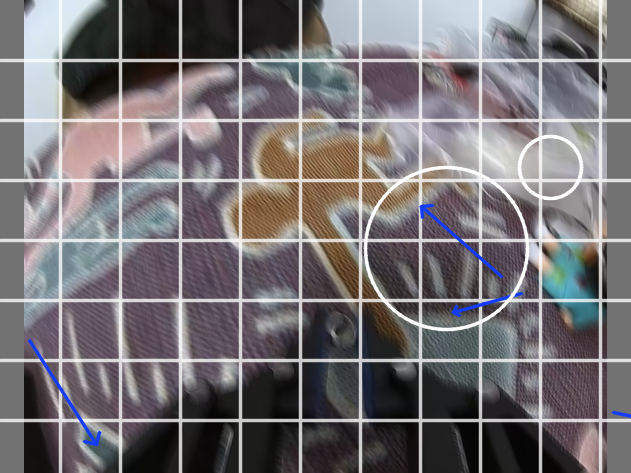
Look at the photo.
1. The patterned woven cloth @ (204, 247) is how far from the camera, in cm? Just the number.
14.9
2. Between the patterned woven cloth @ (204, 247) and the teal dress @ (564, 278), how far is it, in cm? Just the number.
22.5
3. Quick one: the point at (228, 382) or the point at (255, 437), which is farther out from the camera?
point at (228, 382)
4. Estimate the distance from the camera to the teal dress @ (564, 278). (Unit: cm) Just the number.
11.8
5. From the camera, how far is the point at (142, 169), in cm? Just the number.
18.4
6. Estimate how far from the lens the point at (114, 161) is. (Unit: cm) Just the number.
19.1
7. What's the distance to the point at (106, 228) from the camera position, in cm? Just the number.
15.6
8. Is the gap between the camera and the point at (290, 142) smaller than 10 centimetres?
No
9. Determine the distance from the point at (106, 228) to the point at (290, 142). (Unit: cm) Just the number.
15.3
